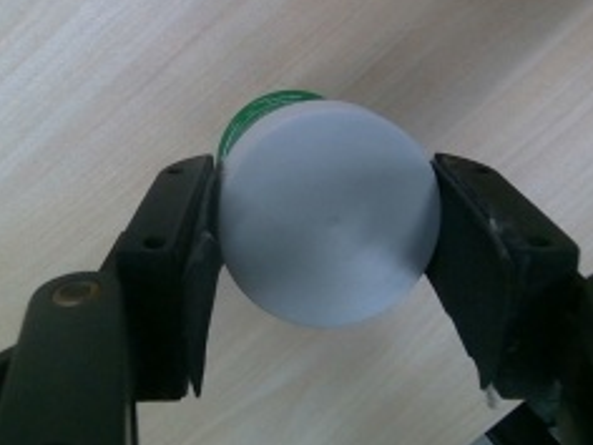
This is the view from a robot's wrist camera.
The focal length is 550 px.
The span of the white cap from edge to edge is 0.039 meters.
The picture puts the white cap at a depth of 0.093 meters.
